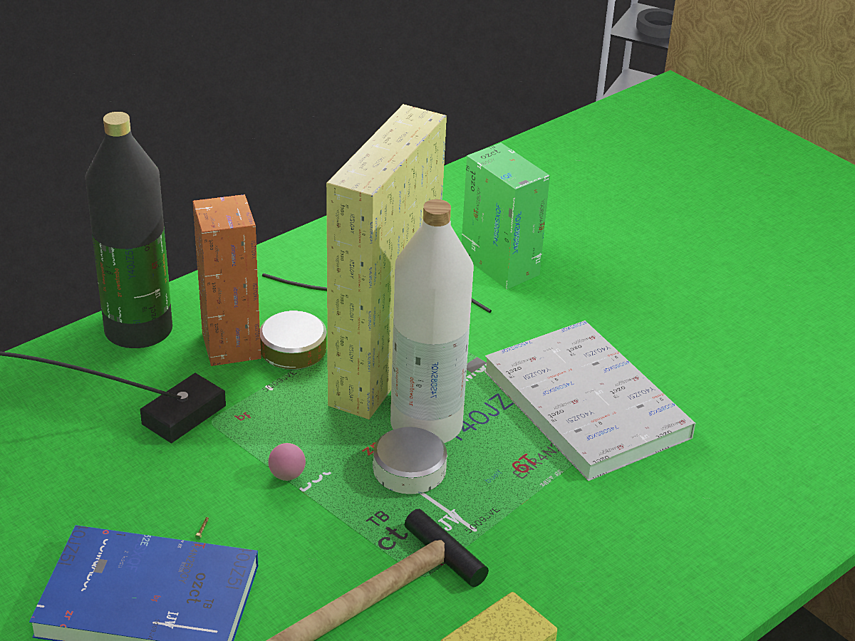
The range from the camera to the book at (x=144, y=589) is 1.52 m.
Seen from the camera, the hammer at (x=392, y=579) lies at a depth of 1.55 m.
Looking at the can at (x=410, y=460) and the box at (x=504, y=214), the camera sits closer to the can.
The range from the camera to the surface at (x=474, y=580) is 1.56 m.
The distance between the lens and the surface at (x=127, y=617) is 1.49 m.
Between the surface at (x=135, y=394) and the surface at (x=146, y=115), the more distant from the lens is the surface at (x=146, y=115).
